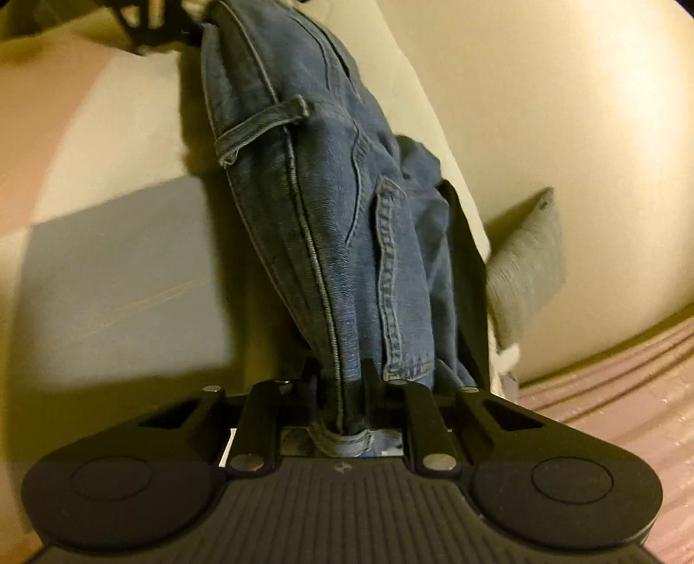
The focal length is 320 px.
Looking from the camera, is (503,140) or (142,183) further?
(503,140)

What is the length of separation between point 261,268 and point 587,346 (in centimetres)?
177.0

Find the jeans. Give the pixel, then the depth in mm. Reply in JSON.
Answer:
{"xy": [312, 208], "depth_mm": 117}

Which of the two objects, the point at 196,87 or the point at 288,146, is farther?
the point at 196,87

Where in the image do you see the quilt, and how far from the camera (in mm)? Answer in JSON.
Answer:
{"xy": [121, 277], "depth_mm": 106}

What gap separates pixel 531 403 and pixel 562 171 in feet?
3.99

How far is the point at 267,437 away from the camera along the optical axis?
2.61 inches

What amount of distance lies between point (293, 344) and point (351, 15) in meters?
0.53

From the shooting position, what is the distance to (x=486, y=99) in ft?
2.10

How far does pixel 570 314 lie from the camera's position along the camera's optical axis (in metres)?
1.15

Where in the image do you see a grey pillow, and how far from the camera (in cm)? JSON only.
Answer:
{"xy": [525, 269], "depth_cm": 81.9}

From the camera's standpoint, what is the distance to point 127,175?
4.34 inches

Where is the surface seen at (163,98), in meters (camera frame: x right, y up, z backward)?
(-0.090, 0.099, -0.124)

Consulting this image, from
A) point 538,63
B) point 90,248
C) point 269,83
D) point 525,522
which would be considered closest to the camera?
point 525,522

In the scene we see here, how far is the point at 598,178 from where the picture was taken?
2.451 feet

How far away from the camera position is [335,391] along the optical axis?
11.6 centimetres

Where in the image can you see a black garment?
(469, 269)

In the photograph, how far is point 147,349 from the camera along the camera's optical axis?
4.35 inches

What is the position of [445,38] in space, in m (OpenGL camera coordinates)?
(0.238, 0.583, -0.544)

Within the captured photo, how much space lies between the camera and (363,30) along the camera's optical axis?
0.41 m

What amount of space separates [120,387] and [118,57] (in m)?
0.16
